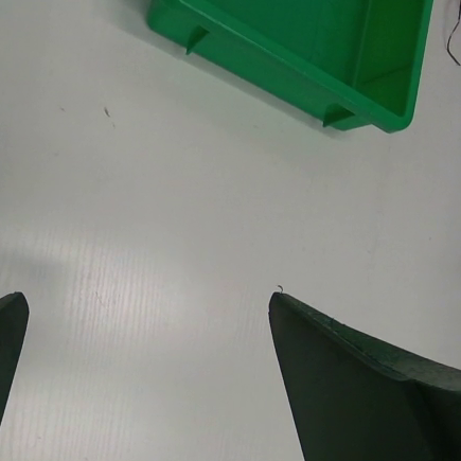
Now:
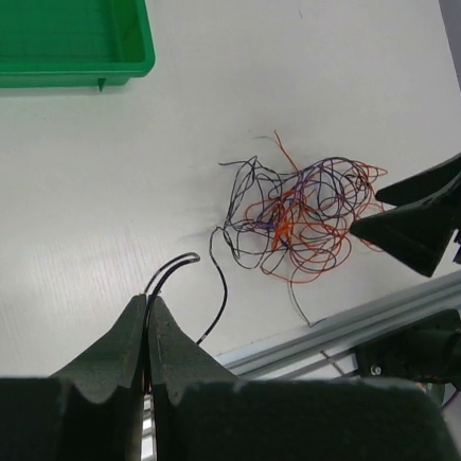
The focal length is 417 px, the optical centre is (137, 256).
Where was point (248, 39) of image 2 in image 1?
[459, 144]
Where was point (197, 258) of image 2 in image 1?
hidden
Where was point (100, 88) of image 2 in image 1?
[323, 123]
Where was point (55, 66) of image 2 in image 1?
[323, 76]
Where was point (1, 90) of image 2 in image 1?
[226, 73]
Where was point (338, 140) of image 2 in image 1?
out of view
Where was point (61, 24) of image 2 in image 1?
[309, 37]
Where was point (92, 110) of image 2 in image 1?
[303, 142]
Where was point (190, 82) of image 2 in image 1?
[398, 160]
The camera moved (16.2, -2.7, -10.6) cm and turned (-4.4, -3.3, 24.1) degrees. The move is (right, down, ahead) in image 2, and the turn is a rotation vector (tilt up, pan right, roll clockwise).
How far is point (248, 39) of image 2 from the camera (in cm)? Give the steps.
Same point in image 1: (459, 144)
Lens distortion: too large to triangulate
Depth ≈ 54.0 cm
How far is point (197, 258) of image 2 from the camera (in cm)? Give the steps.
Same point in image 1: hidden, so can't triangulate
Depth ≈ 48.0 cm
